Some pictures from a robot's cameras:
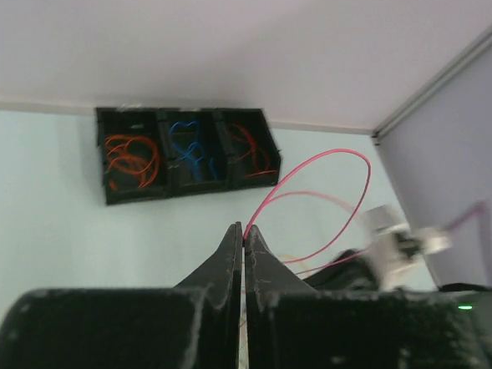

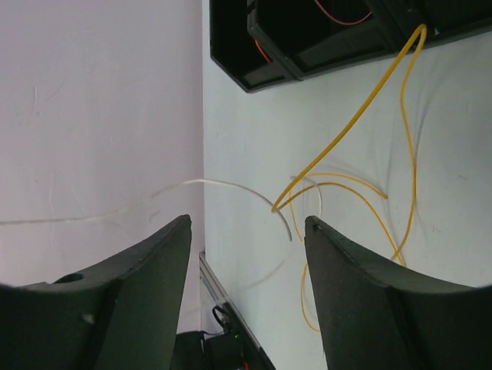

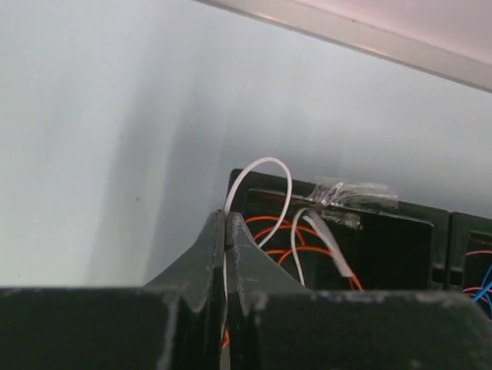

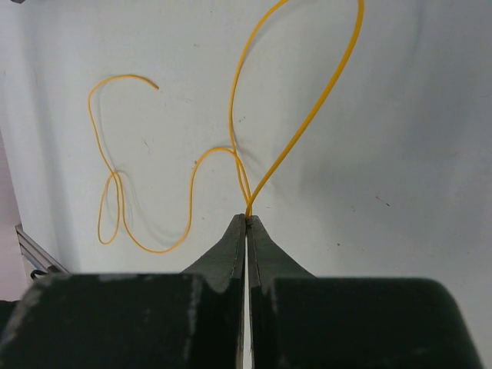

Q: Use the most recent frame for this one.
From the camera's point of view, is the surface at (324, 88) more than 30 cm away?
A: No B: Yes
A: A
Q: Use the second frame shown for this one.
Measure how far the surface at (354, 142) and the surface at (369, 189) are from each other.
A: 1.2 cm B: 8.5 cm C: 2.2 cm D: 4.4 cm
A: D
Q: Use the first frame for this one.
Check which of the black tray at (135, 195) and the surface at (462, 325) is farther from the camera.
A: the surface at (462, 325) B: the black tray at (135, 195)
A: B
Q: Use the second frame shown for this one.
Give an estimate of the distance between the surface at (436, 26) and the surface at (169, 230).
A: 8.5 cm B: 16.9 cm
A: B
